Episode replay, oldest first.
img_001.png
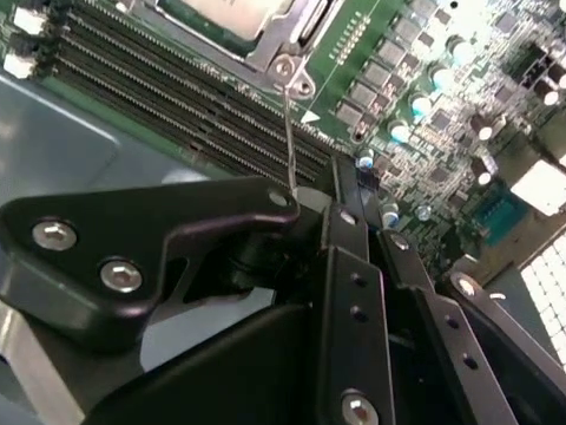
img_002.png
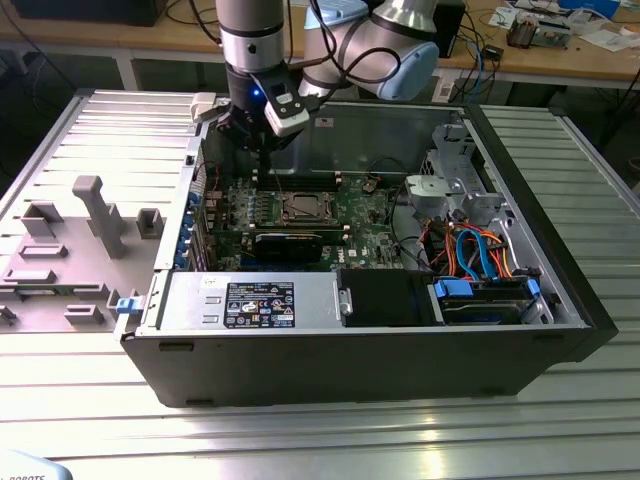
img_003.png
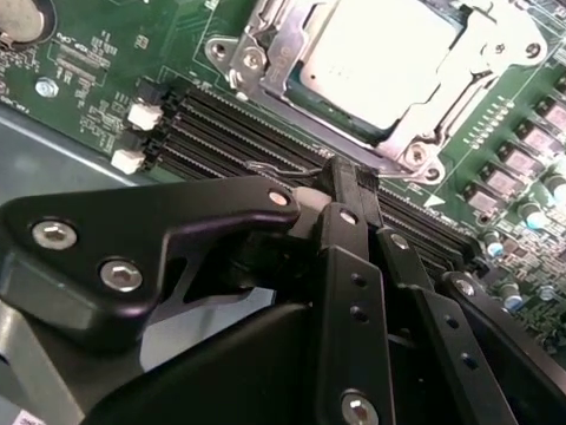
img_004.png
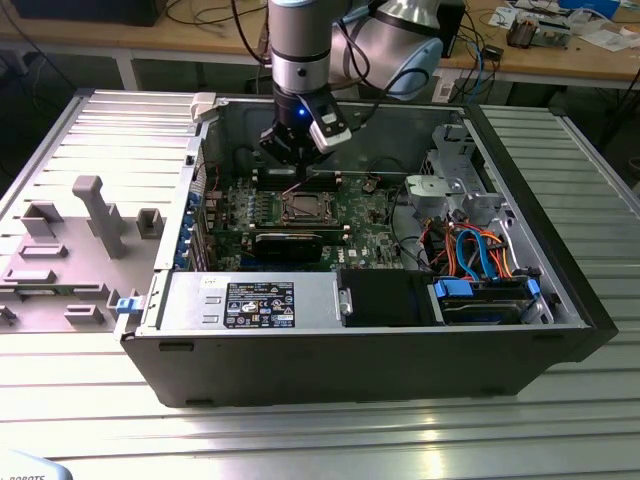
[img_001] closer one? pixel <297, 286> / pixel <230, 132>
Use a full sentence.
Of the two, pixel <297, 286> and pixel <230, 132>, the one nearest the camera is pixel <297, 286>.

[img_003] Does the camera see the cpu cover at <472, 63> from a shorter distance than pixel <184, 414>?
no

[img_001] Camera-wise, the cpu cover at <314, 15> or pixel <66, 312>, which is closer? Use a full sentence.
Of pixel <66, 312> and the cpu cover at <314, 15>, the one nearer the lens is pixel <66, 312>.

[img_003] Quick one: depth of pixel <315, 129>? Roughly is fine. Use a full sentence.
In camera coordinates, pixel <315, 129> has a depth of 179 mm.

